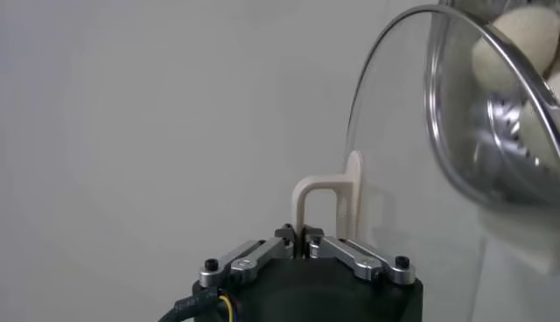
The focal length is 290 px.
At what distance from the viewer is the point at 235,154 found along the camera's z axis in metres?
0.529

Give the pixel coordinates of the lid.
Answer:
[411,131]

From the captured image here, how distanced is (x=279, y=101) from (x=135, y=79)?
26.5 centimetres

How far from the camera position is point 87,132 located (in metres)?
0.534

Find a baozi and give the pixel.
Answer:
(520, 44)

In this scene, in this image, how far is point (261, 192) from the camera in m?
0.538

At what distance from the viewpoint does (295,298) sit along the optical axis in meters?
0.127

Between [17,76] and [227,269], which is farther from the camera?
[17,76]

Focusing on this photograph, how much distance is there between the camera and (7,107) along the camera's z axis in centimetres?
53.1

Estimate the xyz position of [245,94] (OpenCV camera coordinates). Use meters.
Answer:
(-0.062, -0.128, 0.515)

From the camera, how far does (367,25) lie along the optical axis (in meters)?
0.495

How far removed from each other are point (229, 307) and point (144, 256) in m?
0.511

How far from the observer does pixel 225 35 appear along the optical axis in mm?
504

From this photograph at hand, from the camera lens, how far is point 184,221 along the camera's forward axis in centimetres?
54.7

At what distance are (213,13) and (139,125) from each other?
0.240 m

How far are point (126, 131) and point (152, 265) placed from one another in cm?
26.2

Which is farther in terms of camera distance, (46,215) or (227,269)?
(46,215)

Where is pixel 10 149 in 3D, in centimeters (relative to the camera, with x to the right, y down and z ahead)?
(-50.8, -3.1, 54.0)

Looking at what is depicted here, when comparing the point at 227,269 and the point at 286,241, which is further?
the point at 286,241
